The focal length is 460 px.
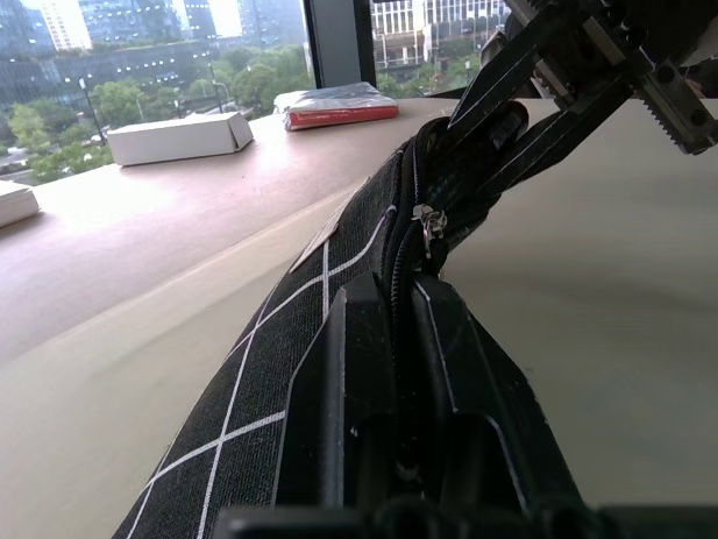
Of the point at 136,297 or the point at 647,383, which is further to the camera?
the point at 136,297

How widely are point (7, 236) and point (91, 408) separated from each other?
27.4 centimetres

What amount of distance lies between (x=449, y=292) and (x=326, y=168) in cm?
35.4

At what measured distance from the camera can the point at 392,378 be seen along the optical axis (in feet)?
0.213

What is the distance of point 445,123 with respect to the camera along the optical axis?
0.148m

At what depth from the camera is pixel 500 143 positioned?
16.1cm

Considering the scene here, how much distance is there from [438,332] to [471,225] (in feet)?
0.311

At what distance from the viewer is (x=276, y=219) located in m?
0.328

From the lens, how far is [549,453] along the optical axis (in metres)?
0.062

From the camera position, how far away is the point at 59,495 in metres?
0.144

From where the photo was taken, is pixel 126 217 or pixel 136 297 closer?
pixel 136 297

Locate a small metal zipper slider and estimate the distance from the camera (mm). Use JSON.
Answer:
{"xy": [426, 225], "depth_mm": 117}

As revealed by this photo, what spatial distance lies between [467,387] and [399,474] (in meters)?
0.017

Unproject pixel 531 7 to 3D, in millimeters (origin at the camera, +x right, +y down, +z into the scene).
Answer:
(62, -95, 167)

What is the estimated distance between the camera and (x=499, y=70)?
0.493 feet

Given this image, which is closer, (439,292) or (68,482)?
(439,292)

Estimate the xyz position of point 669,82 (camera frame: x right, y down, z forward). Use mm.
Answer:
(104, -63, 154)

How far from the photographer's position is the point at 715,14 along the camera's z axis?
6.02 inches
